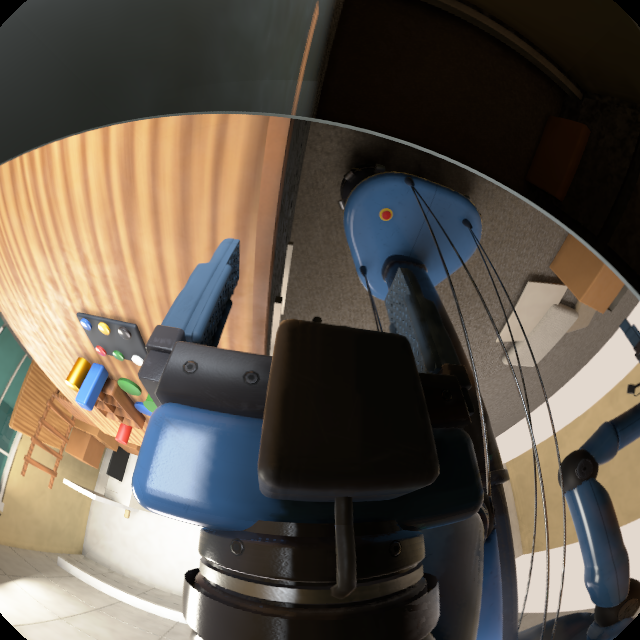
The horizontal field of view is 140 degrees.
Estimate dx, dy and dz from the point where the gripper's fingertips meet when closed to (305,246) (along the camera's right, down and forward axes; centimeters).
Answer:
(-6.8, -32.3, 106.5)

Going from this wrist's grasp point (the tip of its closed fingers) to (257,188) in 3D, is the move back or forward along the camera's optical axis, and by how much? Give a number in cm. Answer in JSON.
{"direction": "forward", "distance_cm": 11.0}

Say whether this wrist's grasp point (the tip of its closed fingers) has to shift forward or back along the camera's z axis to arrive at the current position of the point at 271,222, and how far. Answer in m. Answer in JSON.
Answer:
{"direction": "forward", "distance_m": 0.115}

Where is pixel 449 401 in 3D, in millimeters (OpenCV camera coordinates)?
(42, 26, 74)

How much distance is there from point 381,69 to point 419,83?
15.9 centimetres

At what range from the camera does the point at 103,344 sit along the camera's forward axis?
45.1cm

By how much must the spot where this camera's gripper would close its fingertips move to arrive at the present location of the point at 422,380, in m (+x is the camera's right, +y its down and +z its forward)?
(0.035, 0.049, -0.077)

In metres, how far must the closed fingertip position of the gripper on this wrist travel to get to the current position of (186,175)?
0.228

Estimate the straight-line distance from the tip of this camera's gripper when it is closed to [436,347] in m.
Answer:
0.083

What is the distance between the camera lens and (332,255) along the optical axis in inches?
49.38

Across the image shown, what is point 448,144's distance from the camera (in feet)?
2.750

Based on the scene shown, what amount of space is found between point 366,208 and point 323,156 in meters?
0.336

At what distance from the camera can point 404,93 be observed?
709mm

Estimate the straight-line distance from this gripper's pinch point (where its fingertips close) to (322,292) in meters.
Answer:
1.265

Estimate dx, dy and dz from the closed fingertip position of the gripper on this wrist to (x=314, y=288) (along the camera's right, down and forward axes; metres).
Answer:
(-0.028, -0.139, 1.241)

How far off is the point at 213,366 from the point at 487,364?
2.380 metres

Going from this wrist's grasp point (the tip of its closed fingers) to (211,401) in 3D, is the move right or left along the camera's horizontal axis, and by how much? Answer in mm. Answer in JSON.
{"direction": "left", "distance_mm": 26}

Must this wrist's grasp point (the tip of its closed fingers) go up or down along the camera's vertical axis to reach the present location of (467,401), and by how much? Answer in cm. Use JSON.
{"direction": "down", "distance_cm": 6.1}

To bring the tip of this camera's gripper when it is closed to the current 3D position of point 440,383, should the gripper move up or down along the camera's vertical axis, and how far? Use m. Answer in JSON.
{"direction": "down", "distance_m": 0.051}

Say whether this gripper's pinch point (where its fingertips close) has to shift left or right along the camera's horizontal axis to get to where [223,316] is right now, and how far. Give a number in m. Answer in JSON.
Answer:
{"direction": "left", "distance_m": 0.047}
